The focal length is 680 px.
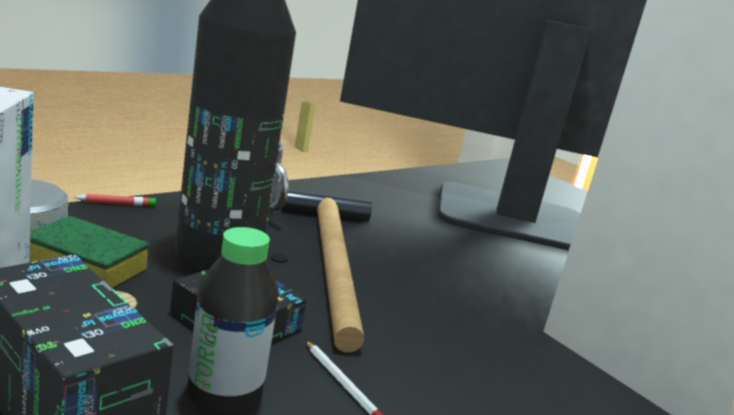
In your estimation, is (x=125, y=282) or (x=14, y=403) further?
(x=125, y=282)

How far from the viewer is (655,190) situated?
1.858ft

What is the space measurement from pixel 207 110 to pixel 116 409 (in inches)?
11.68

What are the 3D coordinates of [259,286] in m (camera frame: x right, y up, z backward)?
(-0.071, -0.052, -0.448)

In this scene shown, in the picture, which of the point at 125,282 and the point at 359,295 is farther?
the point at 359,295

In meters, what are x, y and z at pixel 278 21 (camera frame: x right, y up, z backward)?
(-0.078, 0.164, -0.594)

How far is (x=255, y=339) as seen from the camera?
45.7cm

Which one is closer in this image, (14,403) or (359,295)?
(14,403)

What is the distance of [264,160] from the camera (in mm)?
636

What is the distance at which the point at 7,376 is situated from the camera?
0.417 metres

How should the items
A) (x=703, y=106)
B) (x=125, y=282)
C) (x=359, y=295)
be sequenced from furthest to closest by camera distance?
(x=359, y=295) → (x=125, y=282) → (x=703, y=106)

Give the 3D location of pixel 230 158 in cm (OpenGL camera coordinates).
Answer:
(-12.5, 4.5, -61.8)

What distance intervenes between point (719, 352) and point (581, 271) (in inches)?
5.37

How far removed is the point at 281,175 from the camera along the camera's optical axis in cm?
76.1

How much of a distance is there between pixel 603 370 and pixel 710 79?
0.272 m

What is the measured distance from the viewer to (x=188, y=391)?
47.9cm

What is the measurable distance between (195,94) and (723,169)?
449 millimetres

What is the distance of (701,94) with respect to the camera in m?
0.530

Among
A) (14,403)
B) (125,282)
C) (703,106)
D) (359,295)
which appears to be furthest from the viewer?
(359,295)

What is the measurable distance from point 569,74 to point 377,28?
263 millimetres

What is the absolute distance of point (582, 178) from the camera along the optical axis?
7.248 feet

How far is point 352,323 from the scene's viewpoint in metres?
0.565

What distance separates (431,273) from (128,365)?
0.418 metres
